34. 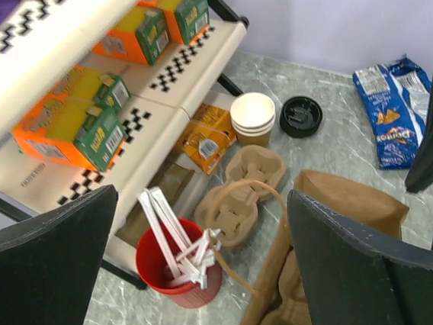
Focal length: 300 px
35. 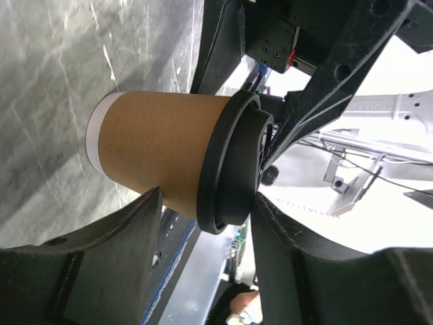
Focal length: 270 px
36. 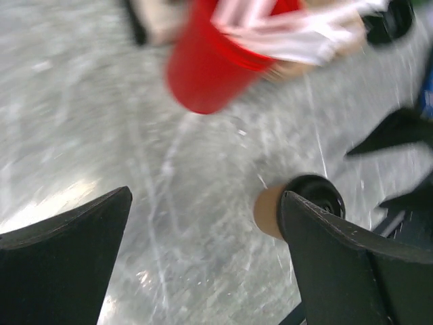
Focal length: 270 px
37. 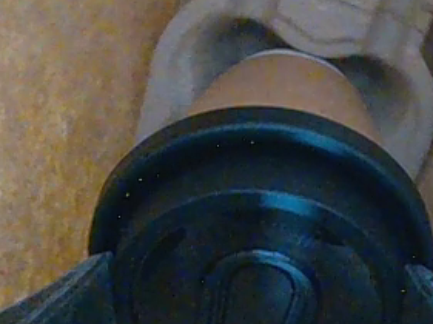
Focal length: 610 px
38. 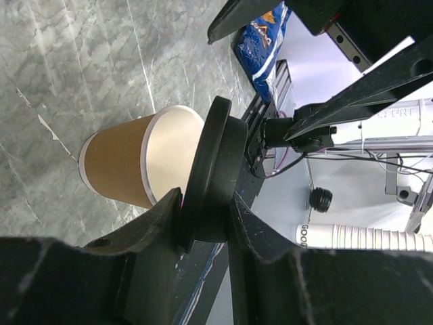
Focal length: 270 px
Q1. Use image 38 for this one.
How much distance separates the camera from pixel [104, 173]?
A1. 20.6 centimetres

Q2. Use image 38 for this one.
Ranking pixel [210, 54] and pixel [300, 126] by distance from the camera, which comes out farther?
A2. Pixel [210, 54]

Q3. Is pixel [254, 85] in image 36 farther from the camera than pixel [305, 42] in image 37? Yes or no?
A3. Yes

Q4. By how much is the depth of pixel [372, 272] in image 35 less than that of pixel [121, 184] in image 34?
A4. 36.4 centimetres

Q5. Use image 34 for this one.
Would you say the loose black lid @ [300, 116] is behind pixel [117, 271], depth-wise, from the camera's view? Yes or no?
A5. Yes

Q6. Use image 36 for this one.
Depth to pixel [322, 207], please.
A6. 29.0 centimetres

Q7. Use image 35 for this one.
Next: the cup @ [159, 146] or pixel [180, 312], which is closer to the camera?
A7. The cup @ [159, 146]

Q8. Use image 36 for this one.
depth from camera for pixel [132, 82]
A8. 33.5 centimetres

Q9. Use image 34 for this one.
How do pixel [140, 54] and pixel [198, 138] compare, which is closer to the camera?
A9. Pixel [140, 54]

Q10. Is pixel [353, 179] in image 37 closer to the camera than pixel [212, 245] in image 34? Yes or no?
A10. Yes

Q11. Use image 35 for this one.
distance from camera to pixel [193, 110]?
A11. 13.7 centimetres

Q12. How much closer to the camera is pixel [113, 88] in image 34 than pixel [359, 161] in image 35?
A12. 42.8 centimetres

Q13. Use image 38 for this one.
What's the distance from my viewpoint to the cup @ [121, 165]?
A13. 18.7 centimetres

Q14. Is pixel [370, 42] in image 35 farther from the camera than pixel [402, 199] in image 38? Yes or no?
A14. No

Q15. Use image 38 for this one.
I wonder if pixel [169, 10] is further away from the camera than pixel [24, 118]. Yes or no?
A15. Yes

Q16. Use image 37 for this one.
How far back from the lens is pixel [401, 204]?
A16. 13.1 centimetres

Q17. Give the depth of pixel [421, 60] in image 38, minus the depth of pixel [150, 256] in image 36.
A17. -18.0 centimetres

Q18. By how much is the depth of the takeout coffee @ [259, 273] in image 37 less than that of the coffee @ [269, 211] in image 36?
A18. 18.0 centimetres

